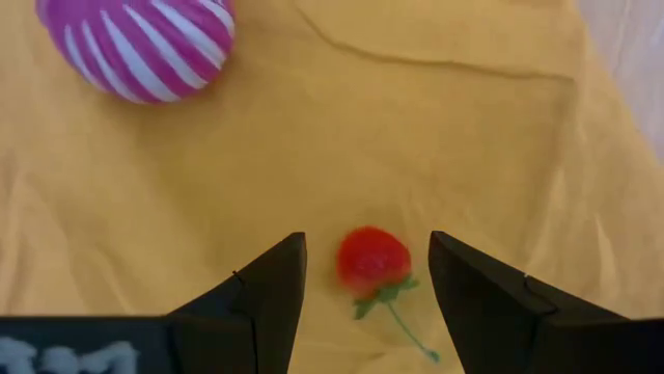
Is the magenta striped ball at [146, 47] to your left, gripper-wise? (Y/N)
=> Y
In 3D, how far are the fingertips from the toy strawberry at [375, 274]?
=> 1.7 centimetres
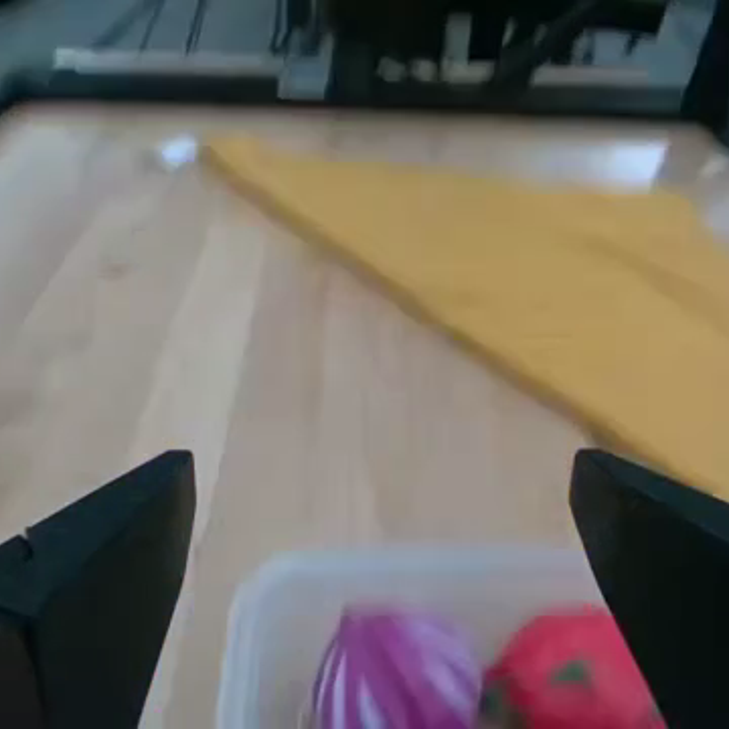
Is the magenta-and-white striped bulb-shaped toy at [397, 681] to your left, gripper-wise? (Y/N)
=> N
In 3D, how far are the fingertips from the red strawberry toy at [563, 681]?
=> 12.9 centimetres
